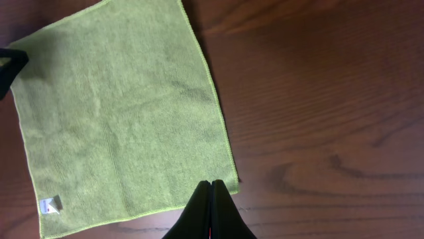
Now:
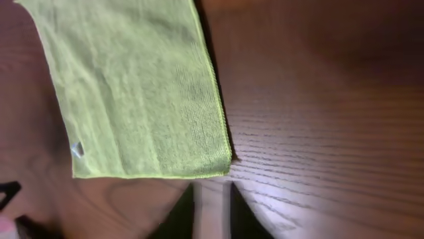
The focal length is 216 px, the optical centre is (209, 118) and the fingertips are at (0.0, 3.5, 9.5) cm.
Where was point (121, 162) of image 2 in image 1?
[123, 205]
